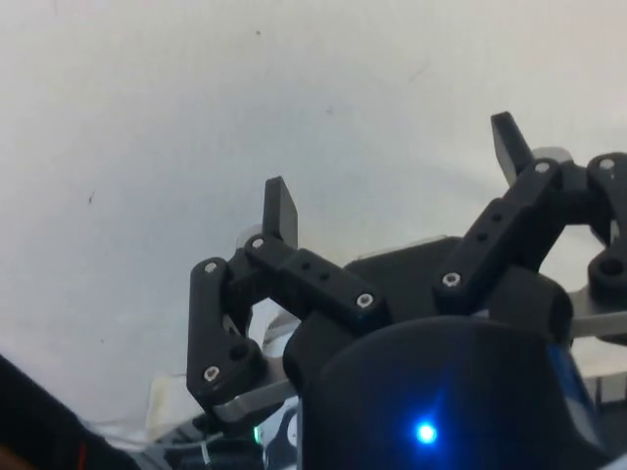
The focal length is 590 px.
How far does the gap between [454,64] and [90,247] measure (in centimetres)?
36.9

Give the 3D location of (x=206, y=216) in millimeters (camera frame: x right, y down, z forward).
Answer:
(-101, -27, 552)

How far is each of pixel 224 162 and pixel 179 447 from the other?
0.50 metres

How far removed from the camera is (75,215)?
545 millimetres

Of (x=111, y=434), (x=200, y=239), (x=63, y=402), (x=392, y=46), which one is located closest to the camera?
(x=392, y=46)

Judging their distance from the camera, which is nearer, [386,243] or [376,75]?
[376,75]

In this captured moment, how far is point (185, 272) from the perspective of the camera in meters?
0.60

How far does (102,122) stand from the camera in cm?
47.7

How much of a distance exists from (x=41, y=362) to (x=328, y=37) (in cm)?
51.6

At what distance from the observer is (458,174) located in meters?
0.53

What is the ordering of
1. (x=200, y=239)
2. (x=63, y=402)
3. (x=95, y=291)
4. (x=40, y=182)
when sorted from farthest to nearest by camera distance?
(x=63, y=402) > (x=95, y=291) > (x=200, y=239) > (x=40, y=182)

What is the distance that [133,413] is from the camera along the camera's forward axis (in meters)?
0.79

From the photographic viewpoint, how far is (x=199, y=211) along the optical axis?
0.55 meters

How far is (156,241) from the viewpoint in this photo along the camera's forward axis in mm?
571

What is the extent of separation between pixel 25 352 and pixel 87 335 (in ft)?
0.27

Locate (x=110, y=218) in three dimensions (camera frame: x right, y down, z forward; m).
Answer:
(-0.188, -0.025, 0.550)

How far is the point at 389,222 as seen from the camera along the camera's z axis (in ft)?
1.85

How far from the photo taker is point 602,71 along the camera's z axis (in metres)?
0.46

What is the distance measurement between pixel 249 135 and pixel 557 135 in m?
0.26

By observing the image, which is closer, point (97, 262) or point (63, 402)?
point (97, 262)

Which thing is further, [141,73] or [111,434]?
[111,434]

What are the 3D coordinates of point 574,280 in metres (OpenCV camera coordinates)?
(0.275, 0.037, 0.638)

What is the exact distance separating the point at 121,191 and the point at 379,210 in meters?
0.23
